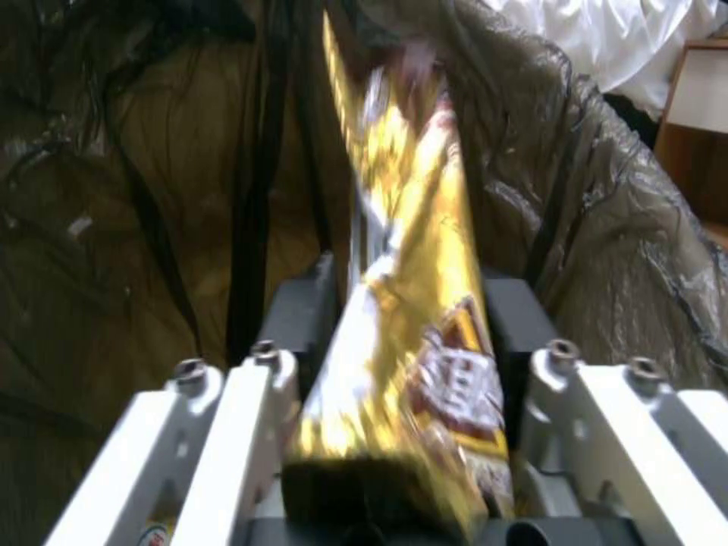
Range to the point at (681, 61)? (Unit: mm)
About 1004 mm from the camera.
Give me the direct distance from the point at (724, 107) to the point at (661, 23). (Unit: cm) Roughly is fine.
About 29 cm apart.
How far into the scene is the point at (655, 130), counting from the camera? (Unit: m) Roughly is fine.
1.08 m, roughly.
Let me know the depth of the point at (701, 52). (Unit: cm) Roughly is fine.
Approximately 96 cm.
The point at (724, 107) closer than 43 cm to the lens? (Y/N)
N
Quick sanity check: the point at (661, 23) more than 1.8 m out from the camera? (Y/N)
N
